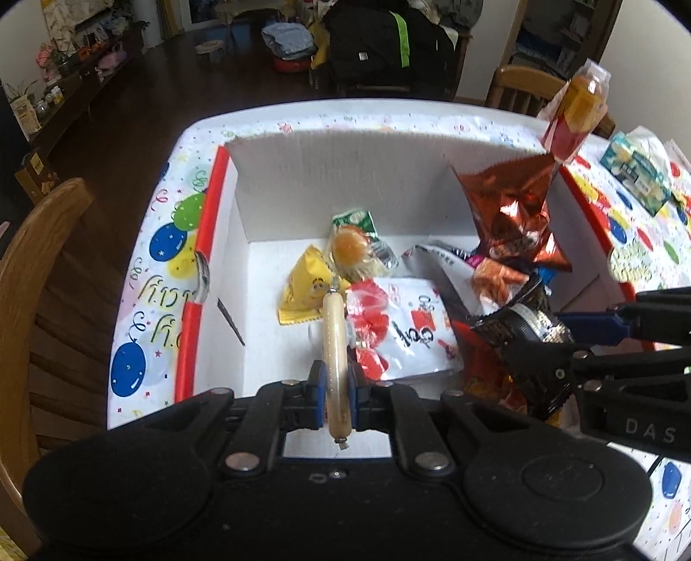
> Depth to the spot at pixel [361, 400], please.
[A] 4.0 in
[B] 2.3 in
[A] 4.0 in
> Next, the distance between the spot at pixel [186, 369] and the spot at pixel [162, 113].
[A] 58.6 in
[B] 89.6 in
[B] 89.6 in
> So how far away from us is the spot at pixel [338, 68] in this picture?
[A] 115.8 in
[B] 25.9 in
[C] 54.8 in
[C] 54.8 in
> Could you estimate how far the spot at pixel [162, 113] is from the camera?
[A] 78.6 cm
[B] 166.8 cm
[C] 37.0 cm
[B] 166.8 cm
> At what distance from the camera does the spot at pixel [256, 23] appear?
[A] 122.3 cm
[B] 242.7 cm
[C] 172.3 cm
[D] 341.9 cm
[B] 242.7 cm
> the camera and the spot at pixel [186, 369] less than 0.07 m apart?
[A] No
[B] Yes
[A] No
